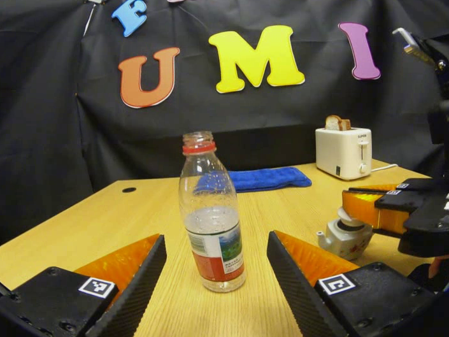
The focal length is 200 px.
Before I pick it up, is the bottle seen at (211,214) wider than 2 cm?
Yes
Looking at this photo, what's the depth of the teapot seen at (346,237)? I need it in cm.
~17.7 cm
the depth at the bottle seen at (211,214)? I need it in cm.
~16.6 cm
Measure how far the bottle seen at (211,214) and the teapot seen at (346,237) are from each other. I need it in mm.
~156 mm
